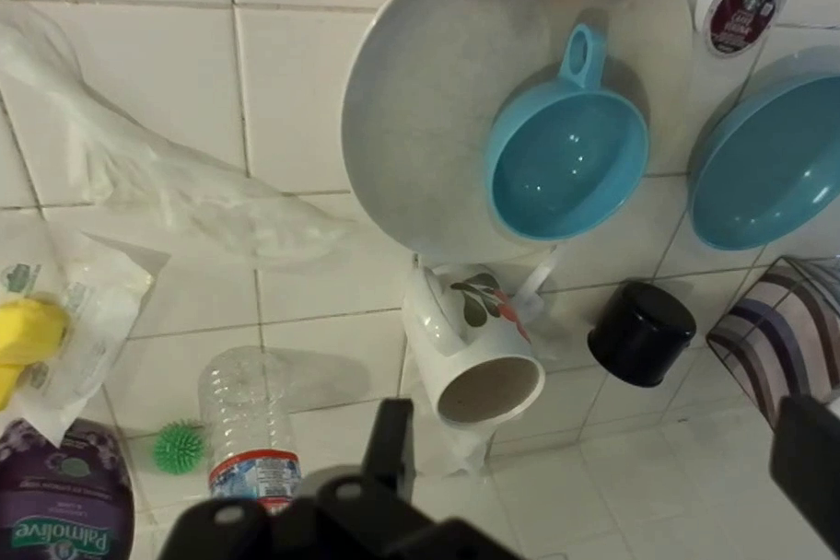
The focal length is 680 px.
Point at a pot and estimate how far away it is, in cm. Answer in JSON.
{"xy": [643, 333], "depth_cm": 54.5}
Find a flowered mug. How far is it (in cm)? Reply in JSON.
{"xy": [477, 359], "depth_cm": 43.6}
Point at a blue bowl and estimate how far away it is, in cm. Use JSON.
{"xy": [786, 160], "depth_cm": 50.9}
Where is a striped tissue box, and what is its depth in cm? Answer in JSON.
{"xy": [795, 342], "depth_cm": 61.1}
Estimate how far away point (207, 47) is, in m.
0.347
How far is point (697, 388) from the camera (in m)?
0.785
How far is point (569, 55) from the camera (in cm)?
38.4
